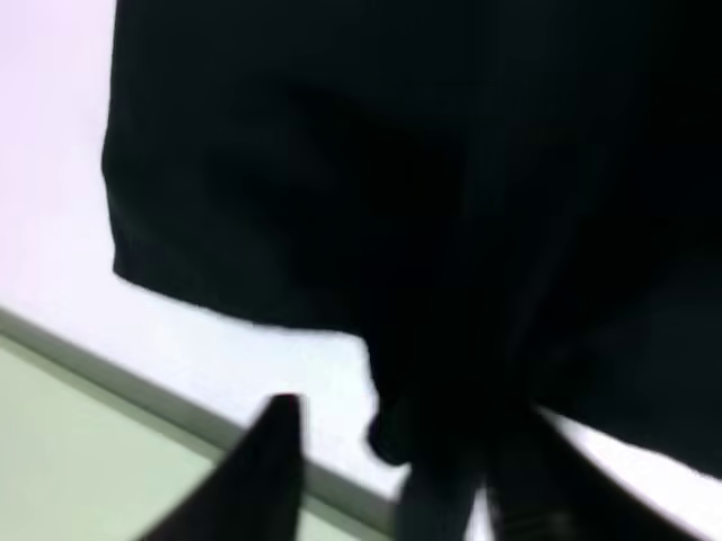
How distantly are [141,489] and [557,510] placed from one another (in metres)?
0.25

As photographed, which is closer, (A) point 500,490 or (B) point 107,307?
(A) point 500,490

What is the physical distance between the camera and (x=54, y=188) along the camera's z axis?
0.928 ft

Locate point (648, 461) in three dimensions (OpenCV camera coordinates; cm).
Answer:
(7.6, 5.0, 18.6)

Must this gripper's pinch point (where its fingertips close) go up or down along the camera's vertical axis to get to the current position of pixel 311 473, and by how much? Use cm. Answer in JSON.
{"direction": "down", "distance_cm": 4.2}

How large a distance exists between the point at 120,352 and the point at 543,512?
0.23m

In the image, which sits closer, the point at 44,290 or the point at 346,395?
the point at 346,395

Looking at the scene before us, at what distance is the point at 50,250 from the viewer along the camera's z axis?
0.962 ft

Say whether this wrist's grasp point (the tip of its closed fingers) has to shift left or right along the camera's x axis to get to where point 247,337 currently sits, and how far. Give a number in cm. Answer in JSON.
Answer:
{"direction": "left", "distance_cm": 4.7}

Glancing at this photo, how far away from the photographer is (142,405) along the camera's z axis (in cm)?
28.3

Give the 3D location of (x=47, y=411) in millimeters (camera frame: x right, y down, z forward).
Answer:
(-146, 63, 316)

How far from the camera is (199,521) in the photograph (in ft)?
0.27

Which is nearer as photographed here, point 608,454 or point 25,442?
point 608,454

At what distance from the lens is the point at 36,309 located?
0.31m

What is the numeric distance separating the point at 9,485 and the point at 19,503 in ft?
0.03

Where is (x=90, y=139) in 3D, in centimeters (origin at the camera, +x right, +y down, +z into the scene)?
(-10.5, -5.2, 26.3)

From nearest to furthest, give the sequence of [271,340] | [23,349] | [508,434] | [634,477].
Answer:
[508,434] → [634,477] → [271,340] → [23,349]

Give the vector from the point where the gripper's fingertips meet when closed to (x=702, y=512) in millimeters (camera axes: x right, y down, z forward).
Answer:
(85, 33, 58)

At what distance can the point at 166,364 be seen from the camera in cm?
27.1

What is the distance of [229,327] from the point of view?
250mm

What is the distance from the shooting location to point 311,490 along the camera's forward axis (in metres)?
0.25

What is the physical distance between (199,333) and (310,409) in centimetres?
5.4

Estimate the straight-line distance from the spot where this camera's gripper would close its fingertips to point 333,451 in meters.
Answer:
0.12

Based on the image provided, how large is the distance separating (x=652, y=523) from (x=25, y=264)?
0.29 metres

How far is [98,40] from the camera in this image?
247mm

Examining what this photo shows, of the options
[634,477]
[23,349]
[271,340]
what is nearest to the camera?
[634,477]

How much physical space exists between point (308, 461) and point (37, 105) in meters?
0.18
